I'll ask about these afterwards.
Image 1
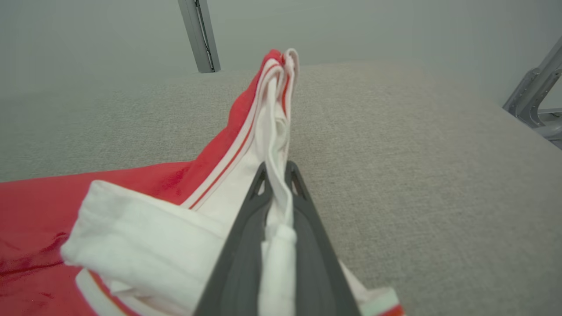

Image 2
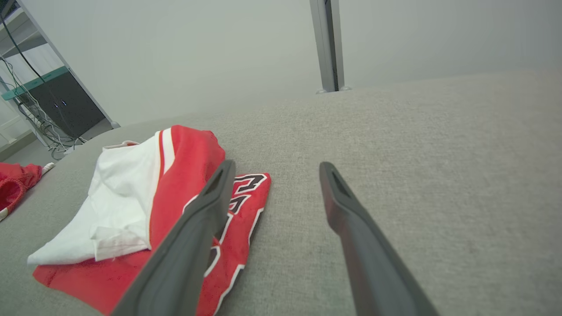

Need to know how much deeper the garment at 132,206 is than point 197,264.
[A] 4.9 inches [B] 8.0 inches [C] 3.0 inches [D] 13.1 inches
[A]
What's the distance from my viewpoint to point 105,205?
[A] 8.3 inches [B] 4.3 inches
[A]
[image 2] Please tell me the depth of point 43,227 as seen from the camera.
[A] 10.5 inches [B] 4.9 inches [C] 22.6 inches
[A]
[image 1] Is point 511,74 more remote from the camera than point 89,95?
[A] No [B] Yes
[B]
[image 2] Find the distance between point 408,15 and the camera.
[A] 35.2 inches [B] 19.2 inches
[B]
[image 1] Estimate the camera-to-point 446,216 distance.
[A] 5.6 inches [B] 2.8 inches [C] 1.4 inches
[A]
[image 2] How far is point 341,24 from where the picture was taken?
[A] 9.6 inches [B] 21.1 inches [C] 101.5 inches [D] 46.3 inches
[B]
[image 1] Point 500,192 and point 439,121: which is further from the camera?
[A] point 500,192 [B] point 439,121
[B]
